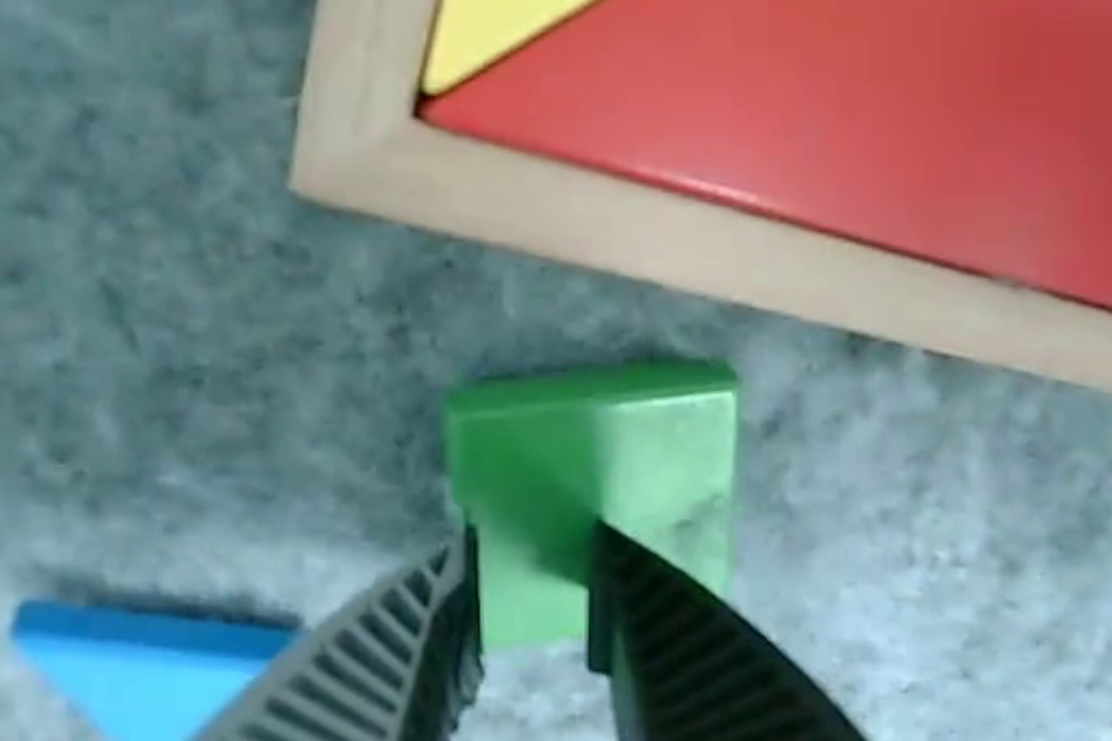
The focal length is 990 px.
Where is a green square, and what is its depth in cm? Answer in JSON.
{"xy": [628, 448], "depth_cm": 11.1}
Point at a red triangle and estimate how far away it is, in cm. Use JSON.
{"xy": [913, 83], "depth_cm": 9.9}
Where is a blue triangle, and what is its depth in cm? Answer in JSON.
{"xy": [150, 676], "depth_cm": 11.1}
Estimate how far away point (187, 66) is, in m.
0.092
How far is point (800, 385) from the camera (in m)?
0.121
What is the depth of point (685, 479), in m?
0.115
